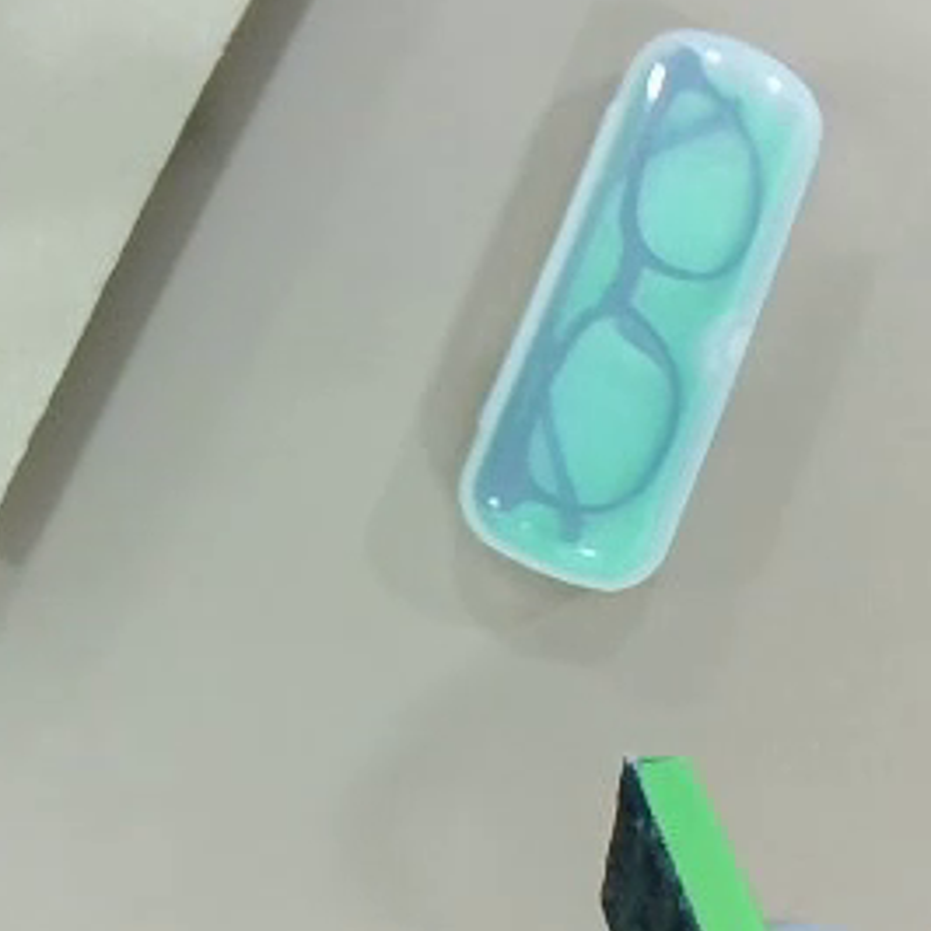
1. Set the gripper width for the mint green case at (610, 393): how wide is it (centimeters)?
6.0 cm.
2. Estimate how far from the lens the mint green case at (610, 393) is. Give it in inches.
13.4 in.
